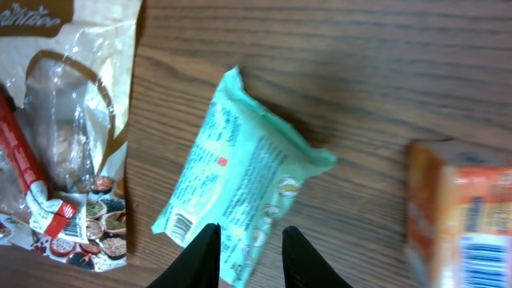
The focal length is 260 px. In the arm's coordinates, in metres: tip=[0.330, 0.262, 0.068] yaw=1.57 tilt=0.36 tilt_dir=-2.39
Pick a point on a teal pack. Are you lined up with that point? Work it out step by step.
Teal pack: pixel (253, 160)
Where the gripper would land: (273, 198)
Gap right in the image ≈ -0.012 m
Gap up in the image ≈ 0.018 m
Image right, in the arm's axes = (cos(yaw), sin(yaw)) = (cos(1.57), sin(1.57)) = (0.001, 1.000)
Image up, in the arm's axes = (-sin(yaw), cos(yaw)) = (-1.000, 0.001)
Move = gap right * image right + gap up * image up = -0.012 * (0.001, 1.000) + 0.018 * (-1.000, 0.001) = (-0.018, -0.012) m
New position = tip + move = (0.330, 0.262) + (-0.018, -0.012) = (0.312, 0.250) m
Distance to move = sqrt((-0.018)^2 + (-0.012)^2) = 0.022 m
Lined up (within 0.02 m)? 0.022 >= 0.02, so no
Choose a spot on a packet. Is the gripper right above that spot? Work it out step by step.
Packet: pixel (68, 38)
Where the gripper would land: (273, 198)
Gap right in the image ≈ -0.140 m
Gap up in the image ≈ 0.089 m
Image right, in the arm's axes = (cos(yaw), sin(yaw)) = (cos(1.57), sin(1.57)) = (0.001, 1.000)
Image up, in the arm's axes = (-sin(yaw), cos(yaw)) = (-1.000, 0.001)
Move = gap right * image right + gap up * image up = -0.140 * (0.001, 1.000) + 0.089 * (-1.000, 0.001) = (-0.089, -0.140) m
New position = tip + move = (0.330, 0.262) + (-0.089, -0.140) = (0.241, 0.122) m
Distance to move = sqrt((-0.089)^2 + (-0.140)^2) = 0.166 m
Lined up (within 0.02 m)? 0.166 >= 0.02, so no
